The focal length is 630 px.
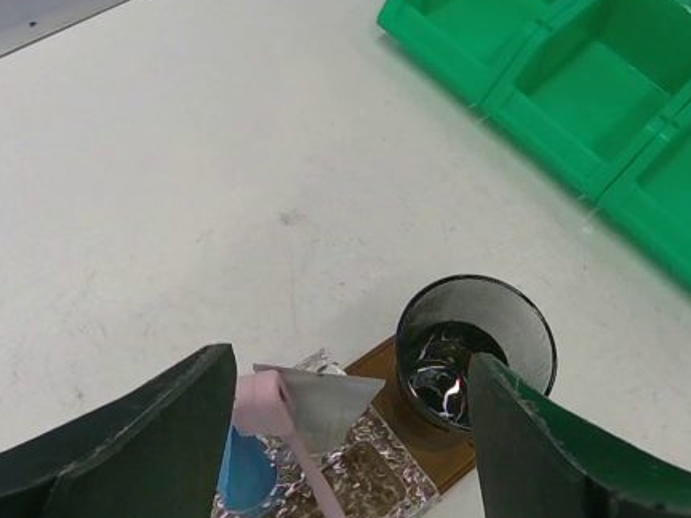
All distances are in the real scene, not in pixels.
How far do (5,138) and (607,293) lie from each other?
0.48m

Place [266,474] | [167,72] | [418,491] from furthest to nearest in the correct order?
[167,72], [418,491], [266,474]

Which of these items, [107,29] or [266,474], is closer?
[266,474]

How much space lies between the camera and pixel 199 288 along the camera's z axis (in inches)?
17.97

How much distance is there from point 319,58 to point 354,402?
383 millimetres

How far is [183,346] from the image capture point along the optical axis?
437 millimetres

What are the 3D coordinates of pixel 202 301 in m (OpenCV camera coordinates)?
(-0.102, 0.031, 0.452)

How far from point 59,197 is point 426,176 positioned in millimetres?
282

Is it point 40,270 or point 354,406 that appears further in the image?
point 40,270

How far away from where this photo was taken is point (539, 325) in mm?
319

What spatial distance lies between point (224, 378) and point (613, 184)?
41.3 cm

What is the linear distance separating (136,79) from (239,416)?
38.7 centimetres

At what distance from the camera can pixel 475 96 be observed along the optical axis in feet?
1.68

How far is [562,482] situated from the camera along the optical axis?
0.239 feet

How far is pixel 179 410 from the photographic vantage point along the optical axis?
111mm

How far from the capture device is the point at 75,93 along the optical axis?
521 mm

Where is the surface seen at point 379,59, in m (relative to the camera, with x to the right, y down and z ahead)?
(0.031, -0.175, 0.565)

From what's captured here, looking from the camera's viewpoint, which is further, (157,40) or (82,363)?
(157,40)

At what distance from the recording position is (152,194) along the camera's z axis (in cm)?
48.7

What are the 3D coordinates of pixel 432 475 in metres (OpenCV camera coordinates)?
(0.055, 0.136, 0.386)

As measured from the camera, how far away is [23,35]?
1.831 ft

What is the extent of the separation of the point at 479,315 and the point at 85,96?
36.9cm

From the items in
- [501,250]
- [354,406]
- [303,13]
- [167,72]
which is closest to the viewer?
[354,406]
